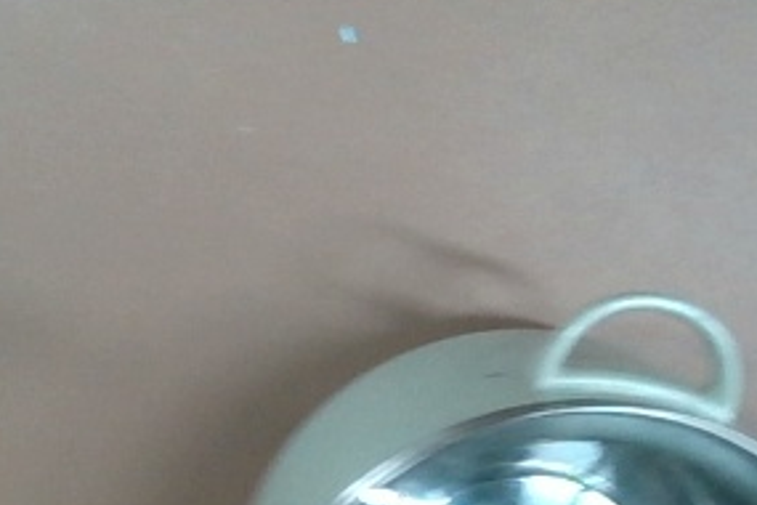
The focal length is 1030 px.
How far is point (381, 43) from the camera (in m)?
0.448
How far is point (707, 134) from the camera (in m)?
0.464
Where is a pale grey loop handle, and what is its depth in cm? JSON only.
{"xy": [713, 402], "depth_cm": 36.2}
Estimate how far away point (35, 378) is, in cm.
46.8
